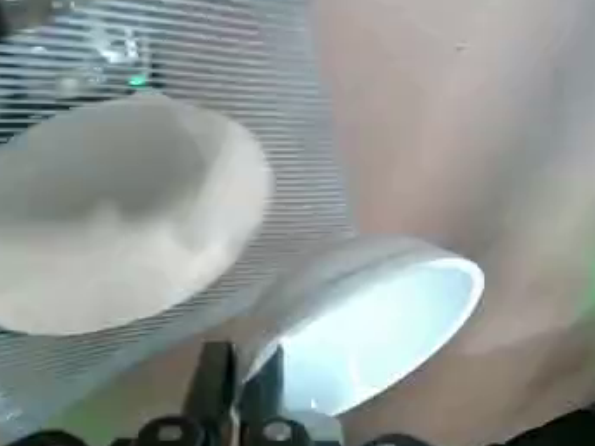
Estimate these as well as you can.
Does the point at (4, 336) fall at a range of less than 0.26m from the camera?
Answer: yes
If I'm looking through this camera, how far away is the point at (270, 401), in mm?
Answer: 126mm
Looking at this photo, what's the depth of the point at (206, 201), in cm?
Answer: 17.9cm
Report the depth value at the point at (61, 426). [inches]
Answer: 18.5in
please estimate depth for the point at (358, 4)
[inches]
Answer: 12.8in
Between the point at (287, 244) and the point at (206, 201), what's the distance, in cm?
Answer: 4.0cm
